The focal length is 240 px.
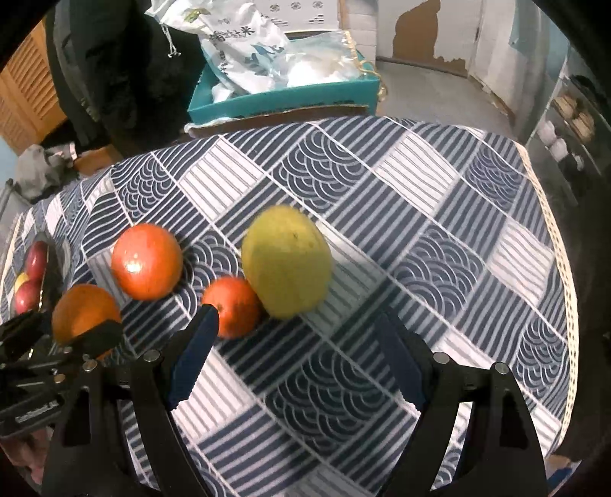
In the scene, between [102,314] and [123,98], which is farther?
[123,98]

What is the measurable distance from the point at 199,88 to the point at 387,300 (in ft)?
1.636

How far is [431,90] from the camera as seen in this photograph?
0.895m

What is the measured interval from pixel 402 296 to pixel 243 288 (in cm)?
12.3

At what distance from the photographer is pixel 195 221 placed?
223 millimetres

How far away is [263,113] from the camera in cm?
36.4

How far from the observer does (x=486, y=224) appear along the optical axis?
0.178m

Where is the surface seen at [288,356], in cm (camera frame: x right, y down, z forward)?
(-0.5, 8.3, 16.7)

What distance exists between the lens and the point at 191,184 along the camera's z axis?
0.234m

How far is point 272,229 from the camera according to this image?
0.482 ft

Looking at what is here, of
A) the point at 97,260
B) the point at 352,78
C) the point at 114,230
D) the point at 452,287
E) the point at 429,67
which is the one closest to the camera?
the point at 452,287

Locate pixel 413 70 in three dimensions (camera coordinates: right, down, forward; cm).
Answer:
(72.4, -107.9, 100.2)

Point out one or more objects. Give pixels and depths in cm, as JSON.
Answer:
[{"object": "yellow-green mango", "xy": [286, 260], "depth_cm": 14.0}, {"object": "small tangerine", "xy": [235, 306], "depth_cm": 15.0}, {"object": "large red-orange fruit", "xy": [147, 265], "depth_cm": 15.6}]

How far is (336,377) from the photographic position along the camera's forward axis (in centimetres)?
15.5

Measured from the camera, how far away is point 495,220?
176mm

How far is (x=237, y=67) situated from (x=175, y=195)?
323 mm

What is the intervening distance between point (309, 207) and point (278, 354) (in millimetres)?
130

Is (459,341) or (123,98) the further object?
(123,98)
